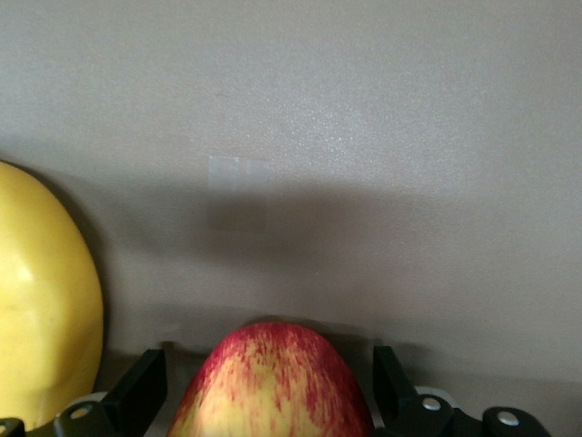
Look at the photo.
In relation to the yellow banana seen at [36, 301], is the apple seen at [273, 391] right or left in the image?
right
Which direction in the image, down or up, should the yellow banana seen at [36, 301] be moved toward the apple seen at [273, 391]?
down
